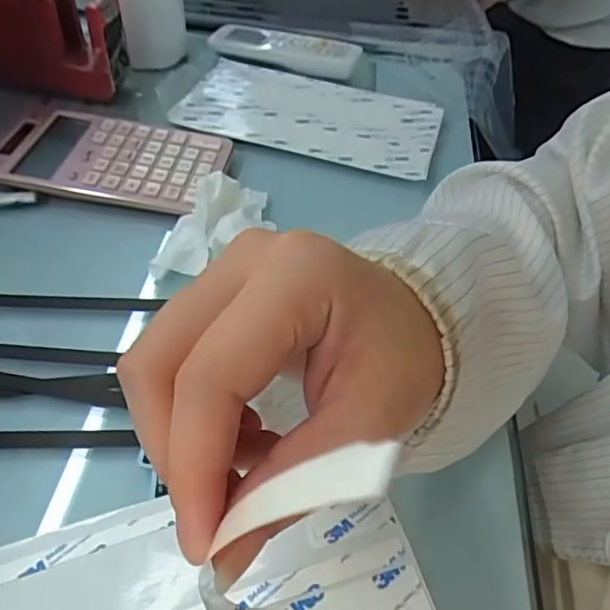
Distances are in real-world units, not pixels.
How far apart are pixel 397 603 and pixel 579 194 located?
0.773ft

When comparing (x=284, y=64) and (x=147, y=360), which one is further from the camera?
(x=284, y=64)

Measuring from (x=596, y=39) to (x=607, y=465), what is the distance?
958 mm

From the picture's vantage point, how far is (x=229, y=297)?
152 millimetres

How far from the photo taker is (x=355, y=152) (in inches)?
20.40

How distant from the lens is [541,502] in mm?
329

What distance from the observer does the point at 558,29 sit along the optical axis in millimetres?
1029

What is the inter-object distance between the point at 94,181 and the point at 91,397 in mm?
190

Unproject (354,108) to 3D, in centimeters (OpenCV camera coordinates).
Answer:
(4.9, -18.5, 57.9)

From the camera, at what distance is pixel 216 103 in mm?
569

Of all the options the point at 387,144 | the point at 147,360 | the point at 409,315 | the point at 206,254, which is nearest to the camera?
the point at 147,360

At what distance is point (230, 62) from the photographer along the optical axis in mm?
629

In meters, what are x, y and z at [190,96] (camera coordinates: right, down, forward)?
(-0.107, -0.191, 0.570)

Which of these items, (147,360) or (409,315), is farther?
(409,315)

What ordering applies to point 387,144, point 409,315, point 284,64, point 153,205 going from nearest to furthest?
point 409,315
point 153,205
point 387,144
point 284,64

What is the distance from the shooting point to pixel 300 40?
0.64m

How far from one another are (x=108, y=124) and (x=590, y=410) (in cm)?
43.3

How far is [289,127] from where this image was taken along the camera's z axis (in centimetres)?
54.1

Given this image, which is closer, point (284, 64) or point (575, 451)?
point (575, 451)

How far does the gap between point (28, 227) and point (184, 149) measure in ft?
0.45

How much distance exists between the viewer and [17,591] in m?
0.23

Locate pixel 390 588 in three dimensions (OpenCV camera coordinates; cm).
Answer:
(3.2, 10.6, 19.6)

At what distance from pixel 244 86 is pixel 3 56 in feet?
0.72
